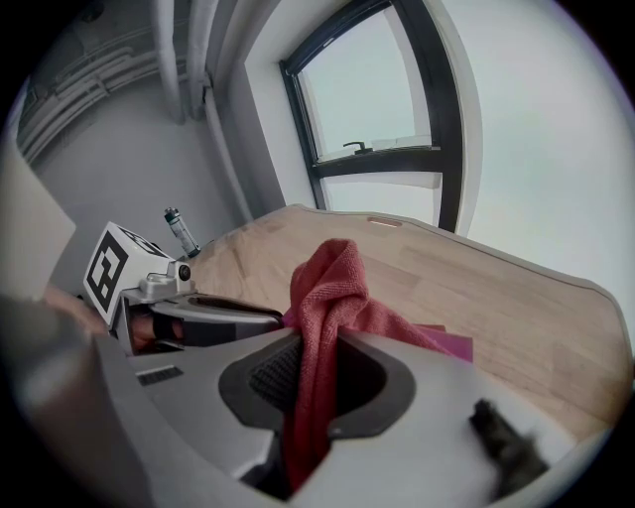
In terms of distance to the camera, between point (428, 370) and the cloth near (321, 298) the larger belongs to the cloth near (321, 298).
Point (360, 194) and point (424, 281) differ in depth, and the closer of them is point (424, 281).
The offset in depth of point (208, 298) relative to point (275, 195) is -99.2 cm.
